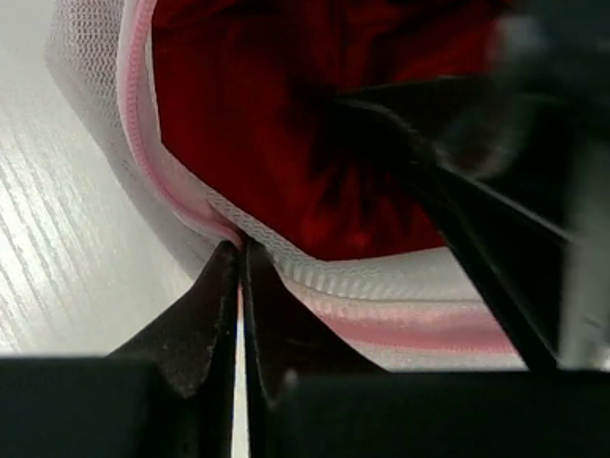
depth at the spot at (103, 179): 19 centimeters
camera-to-spot at (43, 111) distance: 18 centimeters
the spot at (403, 261) depth: 16 centimeters
estimated depth of the spot at (425, 187): 13 centimeters
larger camera distance the spot at (296, 253) or the spot at (511, 264): the spot at (296, 253)
distance from camera to the spot at (481, 35): 15 centimeters
